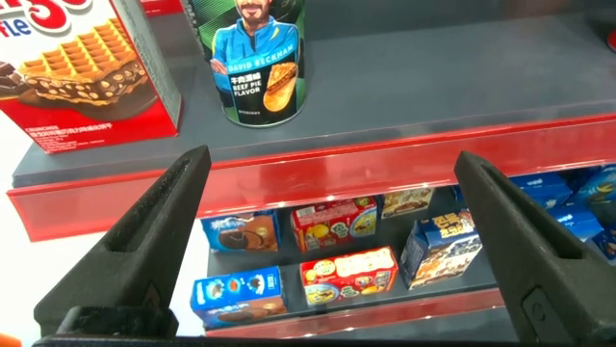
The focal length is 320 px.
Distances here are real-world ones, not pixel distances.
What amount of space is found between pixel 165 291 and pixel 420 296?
0.535 m

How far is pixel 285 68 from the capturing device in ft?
0.669

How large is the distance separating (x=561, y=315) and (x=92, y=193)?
0.812 feet

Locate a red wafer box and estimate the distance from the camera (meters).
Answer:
[83, 66], 0.184 meters

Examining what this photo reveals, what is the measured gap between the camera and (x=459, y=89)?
9.52 inches

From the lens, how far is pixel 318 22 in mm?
293

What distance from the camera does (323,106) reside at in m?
0.230

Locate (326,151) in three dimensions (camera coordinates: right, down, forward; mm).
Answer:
(12, -17, 210)

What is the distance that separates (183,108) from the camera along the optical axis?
23.9 centimetres

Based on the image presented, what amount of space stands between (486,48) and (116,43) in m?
0.297

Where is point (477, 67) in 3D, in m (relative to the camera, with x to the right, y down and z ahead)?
(0.143, -0.093, 0.264)

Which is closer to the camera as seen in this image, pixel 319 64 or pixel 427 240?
pixel 319 64

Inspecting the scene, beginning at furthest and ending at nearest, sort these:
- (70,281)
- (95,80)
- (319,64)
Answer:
(319,64), (95,80), (70,281)

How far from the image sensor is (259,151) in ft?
0.682

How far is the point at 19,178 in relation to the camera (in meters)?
0.209

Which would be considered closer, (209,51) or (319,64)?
(209,51)

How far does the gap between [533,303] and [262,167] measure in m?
0.162

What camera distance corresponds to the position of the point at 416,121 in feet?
0.704

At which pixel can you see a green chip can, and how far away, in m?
(252, 58), 0.193 m
